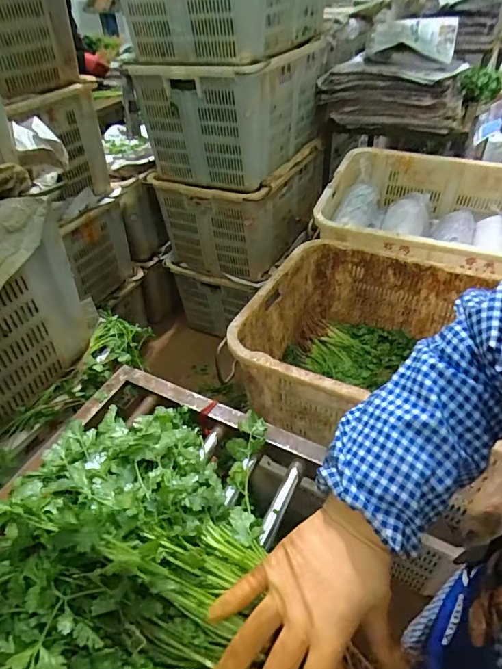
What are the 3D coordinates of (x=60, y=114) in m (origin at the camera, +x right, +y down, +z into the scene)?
(-0.540, -0.624, 1.218)

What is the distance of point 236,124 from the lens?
127.0cm

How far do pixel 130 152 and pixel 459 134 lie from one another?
133.1 cm

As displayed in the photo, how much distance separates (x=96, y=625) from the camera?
0.363m

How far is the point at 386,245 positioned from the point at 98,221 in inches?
37.18

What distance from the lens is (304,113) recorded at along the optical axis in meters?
1.597

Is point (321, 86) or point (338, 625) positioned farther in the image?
point (321, 86)

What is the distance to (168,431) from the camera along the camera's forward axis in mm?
508

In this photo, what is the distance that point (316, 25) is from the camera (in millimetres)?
1551

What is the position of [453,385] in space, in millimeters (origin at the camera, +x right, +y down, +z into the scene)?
(168, 42, 355)

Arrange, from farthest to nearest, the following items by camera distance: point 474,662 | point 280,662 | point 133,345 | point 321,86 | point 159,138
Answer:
point 321,86, point 159,138, point 133,345, point 474,662, point 280,662

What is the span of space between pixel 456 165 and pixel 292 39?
0.680 metres

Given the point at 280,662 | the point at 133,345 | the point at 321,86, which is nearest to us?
the point at 280,662

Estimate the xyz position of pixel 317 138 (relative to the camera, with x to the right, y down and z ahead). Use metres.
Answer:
(0.270, -0.794, 1.740)

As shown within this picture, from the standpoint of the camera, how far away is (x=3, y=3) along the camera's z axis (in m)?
1.038

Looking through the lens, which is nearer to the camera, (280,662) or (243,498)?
(280,662)

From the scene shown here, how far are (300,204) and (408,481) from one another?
1.566 meters

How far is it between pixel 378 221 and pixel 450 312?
19.45 inches

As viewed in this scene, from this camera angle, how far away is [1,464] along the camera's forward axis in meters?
0.682

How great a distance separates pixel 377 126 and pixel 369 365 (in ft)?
3.456

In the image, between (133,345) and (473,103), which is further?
(473,103)

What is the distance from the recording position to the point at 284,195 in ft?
5.204

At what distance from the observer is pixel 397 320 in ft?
3.797
